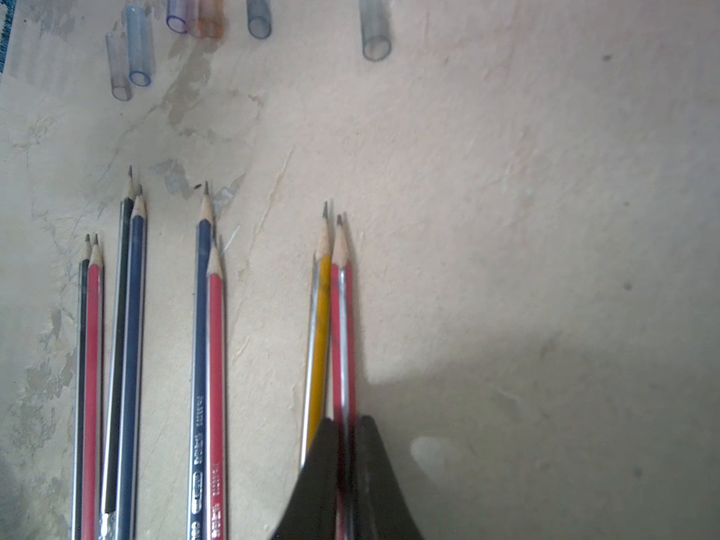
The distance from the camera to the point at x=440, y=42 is 0.099 meters.
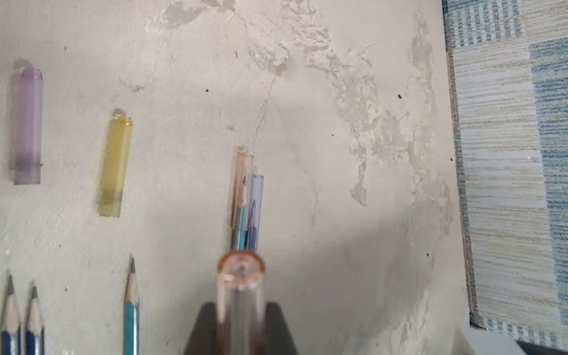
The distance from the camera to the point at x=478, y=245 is 0.680 meters.
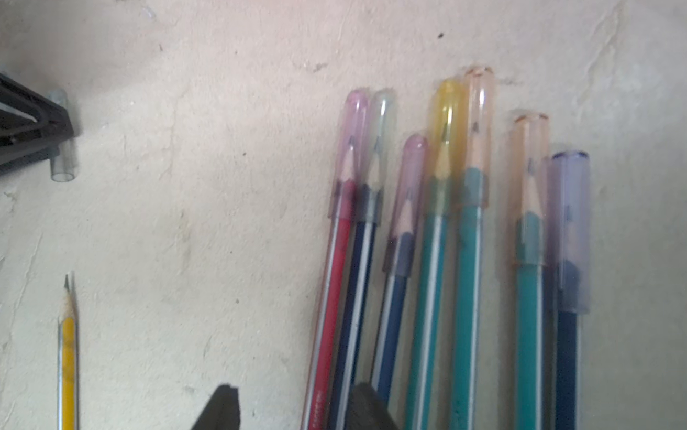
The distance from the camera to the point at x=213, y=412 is 0.080 meters.
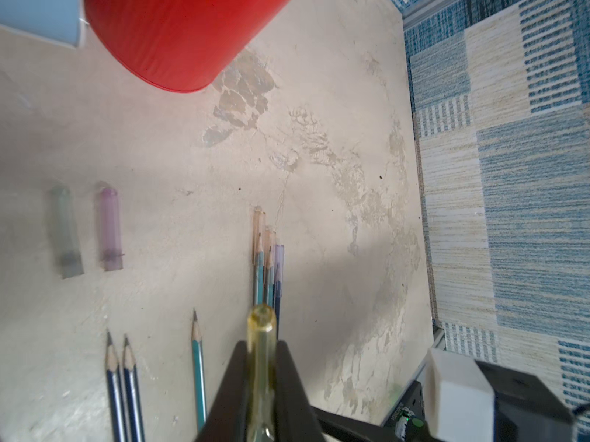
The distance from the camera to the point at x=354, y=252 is 0.368 meters.
